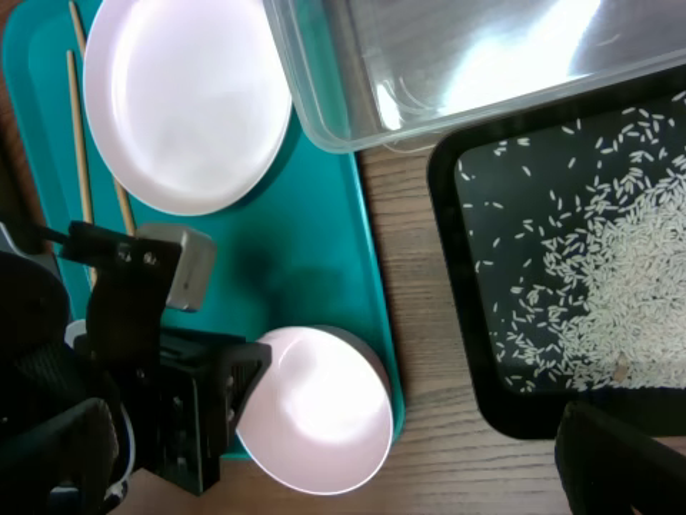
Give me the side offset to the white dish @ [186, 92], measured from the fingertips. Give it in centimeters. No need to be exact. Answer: Approximately 11 cm to the left.
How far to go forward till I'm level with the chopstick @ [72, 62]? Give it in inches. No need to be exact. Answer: Something like 14 in.
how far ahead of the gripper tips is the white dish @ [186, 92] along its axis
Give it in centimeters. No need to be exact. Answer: 30 cm more.
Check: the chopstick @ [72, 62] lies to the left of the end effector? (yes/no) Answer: Yes.
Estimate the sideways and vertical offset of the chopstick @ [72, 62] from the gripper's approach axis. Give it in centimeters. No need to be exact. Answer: Move 23 cm to the left and 6 cm up.
